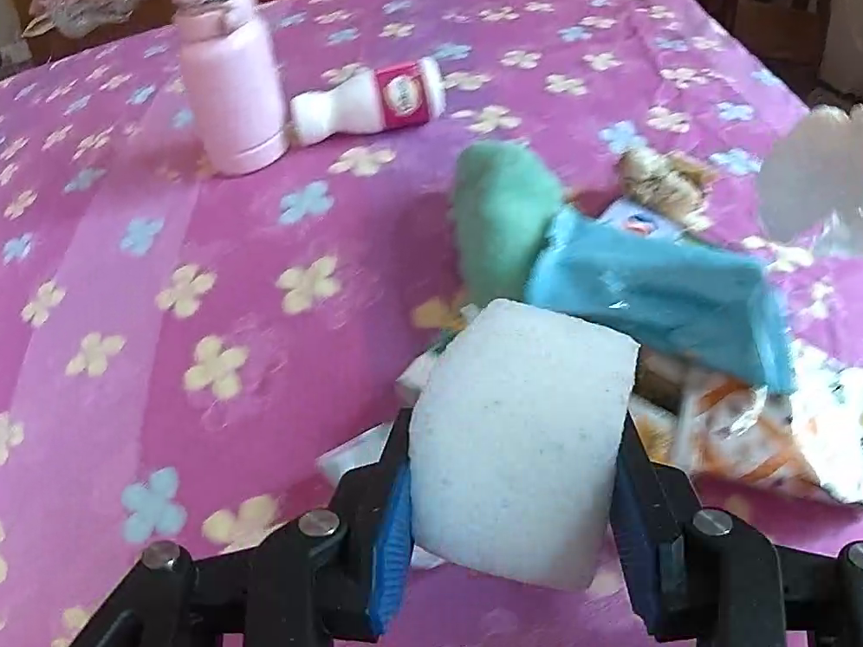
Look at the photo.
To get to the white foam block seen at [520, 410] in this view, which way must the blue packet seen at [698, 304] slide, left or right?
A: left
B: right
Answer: A: left
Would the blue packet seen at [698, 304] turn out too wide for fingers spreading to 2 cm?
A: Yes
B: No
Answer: A: Yes
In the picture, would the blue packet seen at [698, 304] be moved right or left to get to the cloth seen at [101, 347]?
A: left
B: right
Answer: A: left
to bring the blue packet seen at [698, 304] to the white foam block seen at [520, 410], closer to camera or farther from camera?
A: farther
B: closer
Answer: B: closer
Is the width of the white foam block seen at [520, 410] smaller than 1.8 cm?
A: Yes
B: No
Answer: B: No
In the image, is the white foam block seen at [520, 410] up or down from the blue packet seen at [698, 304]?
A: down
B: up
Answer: A: down
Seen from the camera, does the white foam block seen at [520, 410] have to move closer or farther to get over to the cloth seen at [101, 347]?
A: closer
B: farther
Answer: B: farther
